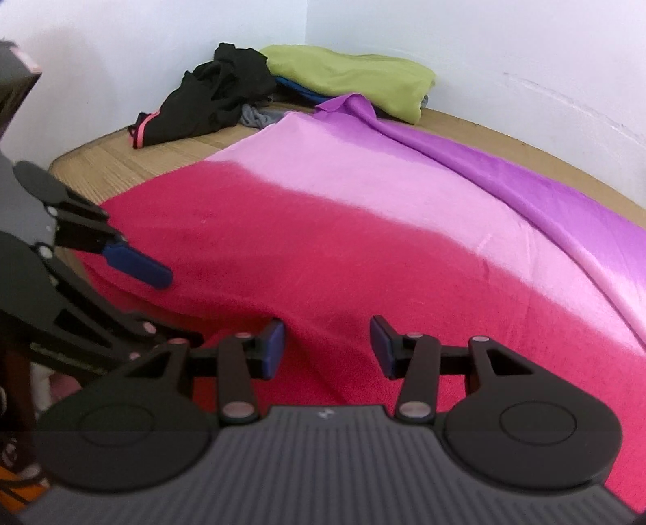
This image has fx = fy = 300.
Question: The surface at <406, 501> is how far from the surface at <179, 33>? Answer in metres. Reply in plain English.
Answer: The distance of the surface at <179, 33> from the surface at <406, 501> is about 0.804 meters.

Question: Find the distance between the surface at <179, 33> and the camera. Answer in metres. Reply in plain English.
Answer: Relative to the camera, the surface at <179, 33> sits at a depth of 0.490 meters.

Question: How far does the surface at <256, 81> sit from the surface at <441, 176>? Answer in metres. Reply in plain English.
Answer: The straight-line distance between the surface at <441, 176> and the surface at <256, 81> is 0.376 meters.

